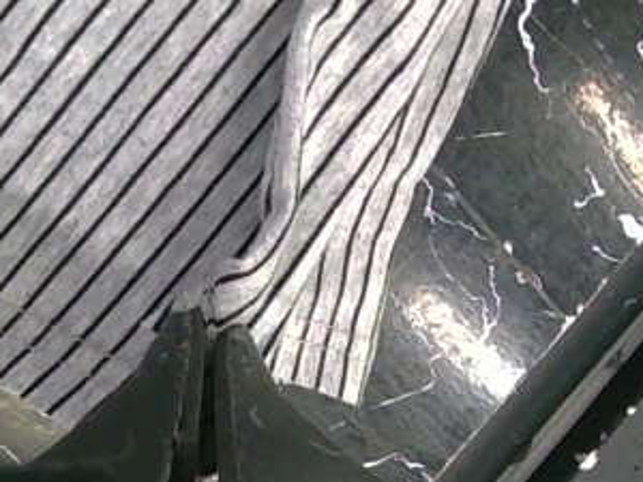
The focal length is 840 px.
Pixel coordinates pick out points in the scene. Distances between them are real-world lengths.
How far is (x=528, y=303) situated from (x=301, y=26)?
0.382 feet

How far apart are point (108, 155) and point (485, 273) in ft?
0.371

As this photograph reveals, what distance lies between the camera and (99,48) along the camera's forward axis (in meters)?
0.158

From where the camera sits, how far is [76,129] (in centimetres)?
16.1

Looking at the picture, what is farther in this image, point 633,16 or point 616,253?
point 616,253

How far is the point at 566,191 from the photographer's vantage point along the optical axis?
0.236 m

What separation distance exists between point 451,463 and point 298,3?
5.70 inches

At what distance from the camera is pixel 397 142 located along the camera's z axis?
0.192 meters

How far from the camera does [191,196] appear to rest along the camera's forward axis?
0.571ft

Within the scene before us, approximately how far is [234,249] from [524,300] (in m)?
0.098

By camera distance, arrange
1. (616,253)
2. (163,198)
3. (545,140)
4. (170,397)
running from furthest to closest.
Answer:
(616,253) > (545,140) > (163,198) > (170,397)

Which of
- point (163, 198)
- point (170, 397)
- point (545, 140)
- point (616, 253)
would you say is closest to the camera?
point (170, 397)

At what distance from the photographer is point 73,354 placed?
17.8 cm

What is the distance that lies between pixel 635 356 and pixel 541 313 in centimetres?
5.3

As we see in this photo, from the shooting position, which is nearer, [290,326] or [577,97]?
[290,326]

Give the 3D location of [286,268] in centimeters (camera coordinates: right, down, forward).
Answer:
(-0.8, 0.6, 17.9)

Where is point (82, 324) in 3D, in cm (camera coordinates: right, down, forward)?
(-5.1, 1.8, 17.5)

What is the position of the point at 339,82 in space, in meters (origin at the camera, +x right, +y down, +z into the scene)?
(0.003, -0.032, 0.172)

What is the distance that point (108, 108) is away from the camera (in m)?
0.162

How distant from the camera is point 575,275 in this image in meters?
0.248

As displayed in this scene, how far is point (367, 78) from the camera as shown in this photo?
6.89 inches
